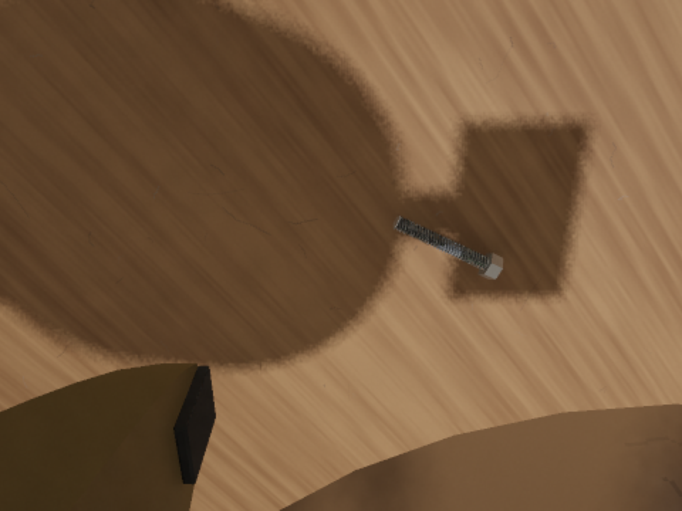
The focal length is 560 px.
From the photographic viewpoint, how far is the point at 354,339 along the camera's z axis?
0.16 metres

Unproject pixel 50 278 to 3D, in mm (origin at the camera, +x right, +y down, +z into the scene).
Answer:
(-81, 7, 155)

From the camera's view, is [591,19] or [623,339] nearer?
[591,19]

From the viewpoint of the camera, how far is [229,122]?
0.14 metres

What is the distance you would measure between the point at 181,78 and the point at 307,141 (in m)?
0.03

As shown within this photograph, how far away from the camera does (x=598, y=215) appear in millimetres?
148

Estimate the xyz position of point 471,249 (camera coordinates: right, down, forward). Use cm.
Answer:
(3.5, -0.2, 14.9)

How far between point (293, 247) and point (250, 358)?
3.9 cm

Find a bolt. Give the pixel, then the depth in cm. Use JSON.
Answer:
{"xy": [453, 249], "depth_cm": 14.7}

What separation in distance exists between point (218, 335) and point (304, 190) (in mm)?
51

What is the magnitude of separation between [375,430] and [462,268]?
0.202 feet

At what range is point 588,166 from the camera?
142 mm

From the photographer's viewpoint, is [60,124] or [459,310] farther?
[459,310]

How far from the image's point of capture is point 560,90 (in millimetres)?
134

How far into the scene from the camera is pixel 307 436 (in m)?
0.18

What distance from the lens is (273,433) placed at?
17.8cm

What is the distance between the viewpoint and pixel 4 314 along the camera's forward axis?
0.525 ft
